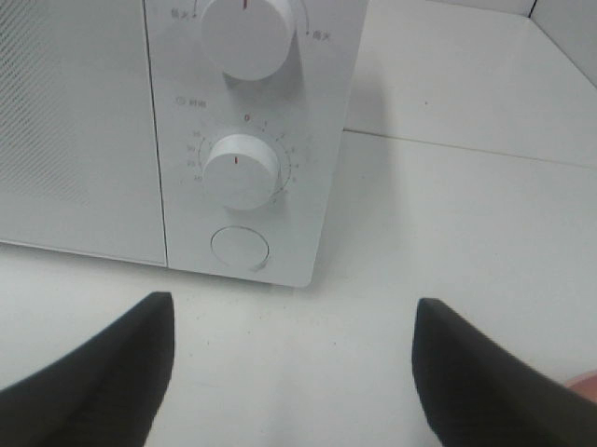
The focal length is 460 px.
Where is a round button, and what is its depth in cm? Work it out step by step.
Location: (247, 34)
Endpoints: (201, 40), (291, 40)
Size in the image = 291 - 201 = 90 px
Real size: about 3.7 cm
Depth = focal length * real size / size in the image = 460 * 3.7 / 90 = 18.9 cm
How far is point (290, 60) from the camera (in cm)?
20.7
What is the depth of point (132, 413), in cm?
9.1
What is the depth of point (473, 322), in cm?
31.6
